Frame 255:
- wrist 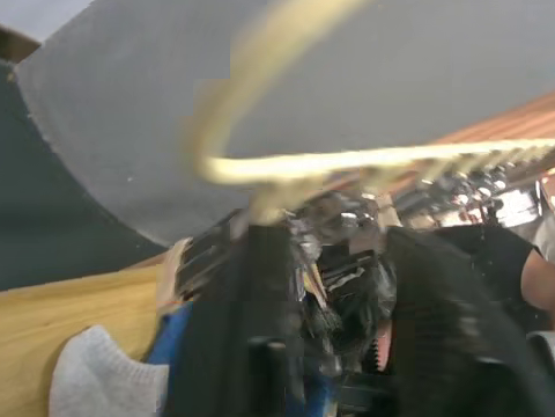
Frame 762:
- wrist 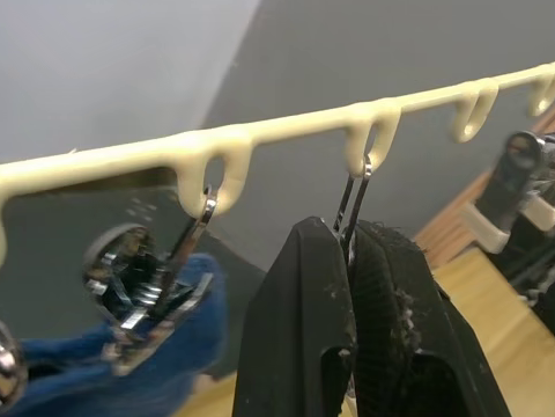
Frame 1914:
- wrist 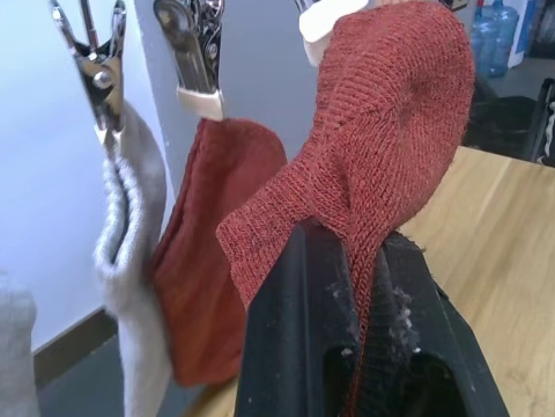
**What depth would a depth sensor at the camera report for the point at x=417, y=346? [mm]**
61

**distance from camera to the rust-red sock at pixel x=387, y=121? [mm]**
85

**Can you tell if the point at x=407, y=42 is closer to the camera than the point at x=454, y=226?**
yes

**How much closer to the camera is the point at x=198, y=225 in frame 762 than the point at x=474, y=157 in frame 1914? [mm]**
405

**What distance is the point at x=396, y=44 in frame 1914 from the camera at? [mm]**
88

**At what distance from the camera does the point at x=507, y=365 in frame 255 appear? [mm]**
65

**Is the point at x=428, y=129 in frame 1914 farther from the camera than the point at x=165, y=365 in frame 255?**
no

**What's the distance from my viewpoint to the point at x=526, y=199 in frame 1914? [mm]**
436

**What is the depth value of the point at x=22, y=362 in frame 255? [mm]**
283

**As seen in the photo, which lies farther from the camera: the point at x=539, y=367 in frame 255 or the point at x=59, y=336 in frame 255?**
point at x=59, y=336 in frame 255

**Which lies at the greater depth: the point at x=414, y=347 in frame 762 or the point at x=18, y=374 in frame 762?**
point at x=18, y=374 in frame 762

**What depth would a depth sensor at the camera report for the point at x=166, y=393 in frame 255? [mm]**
64

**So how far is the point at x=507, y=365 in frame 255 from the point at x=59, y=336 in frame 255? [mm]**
305

